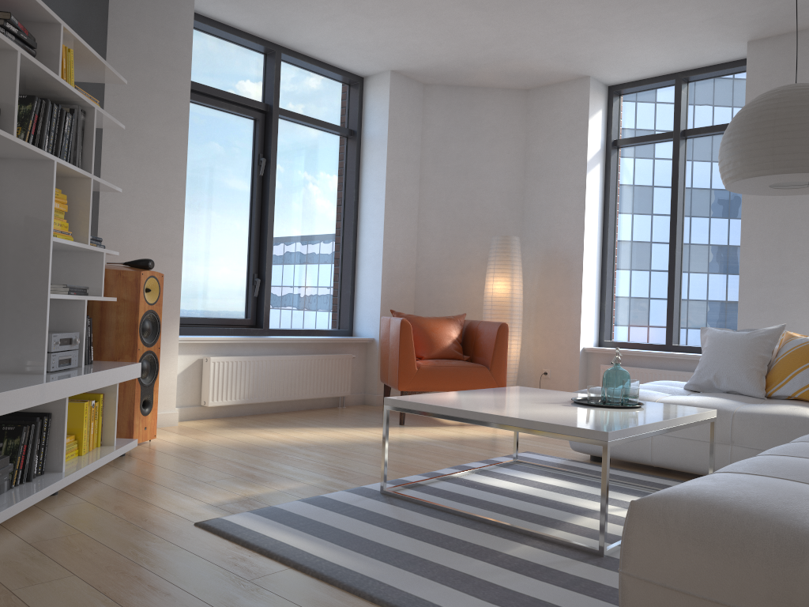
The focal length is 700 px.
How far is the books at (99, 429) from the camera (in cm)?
362.5
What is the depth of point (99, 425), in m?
3.583
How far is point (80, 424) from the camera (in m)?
3.473
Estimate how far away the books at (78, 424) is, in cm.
342.4
